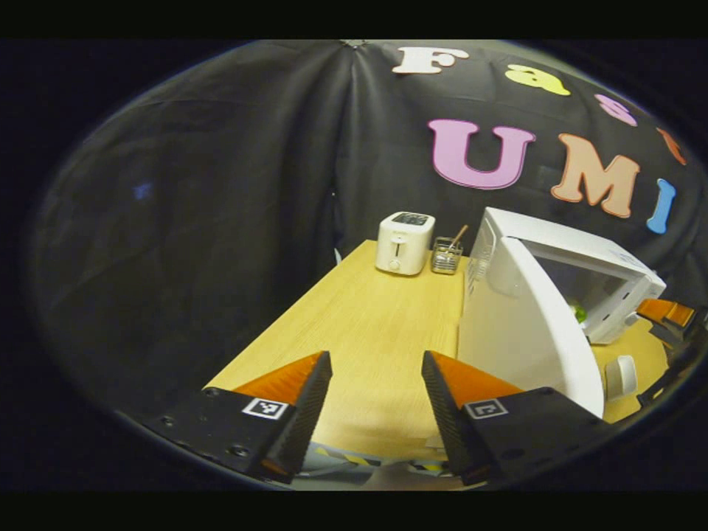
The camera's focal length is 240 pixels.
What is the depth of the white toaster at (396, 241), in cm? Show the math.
Real size ~ 13.0 cm
Opposite edges: (377, 238), (428, 248)
Apparent size = sqrt((428 - 377)**2 + (248 - 238)**2) = 52 px
Distance from the camera = focal length * real size / apparent size = 240 * 13.0 / 52 = 60.0 cm
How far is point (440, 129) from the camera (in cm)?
58.4
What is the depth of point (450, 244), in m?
0.685
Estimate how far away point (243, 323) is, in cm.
56.4
